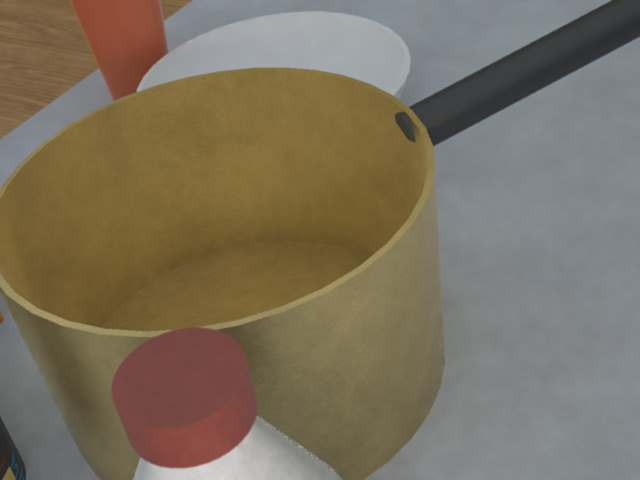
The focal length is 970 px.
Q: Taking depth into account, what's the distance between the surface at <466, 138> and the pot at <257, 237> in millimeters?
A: 161
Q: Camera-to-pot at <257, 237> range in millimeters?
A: 569
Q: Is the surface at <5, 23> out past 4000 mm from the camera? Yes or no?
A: No.
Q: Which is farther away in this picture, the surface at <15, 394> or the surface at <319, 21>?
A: surface at <319, 21>
